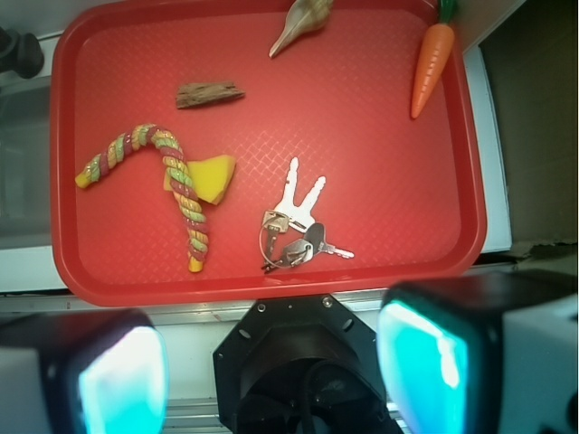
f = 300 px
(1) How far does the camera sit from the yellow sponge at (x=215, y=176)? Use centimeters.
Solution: Estimated at 27.9 cm.
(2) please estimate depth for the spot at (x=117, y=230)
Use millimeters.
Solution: Close to 299 mm.
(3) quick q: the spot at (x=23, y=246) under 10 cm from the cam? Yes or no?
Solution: No.
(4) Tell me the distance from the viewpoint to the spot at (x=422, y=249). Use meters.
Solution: It's about 0.296 m away.
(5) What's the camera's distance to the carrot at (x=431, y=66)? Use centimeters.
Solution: The camera is 29.3 cm from the carrot at (x=431, y=66).
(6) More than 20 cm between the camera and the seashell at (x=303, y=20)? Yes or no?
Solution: Yes.
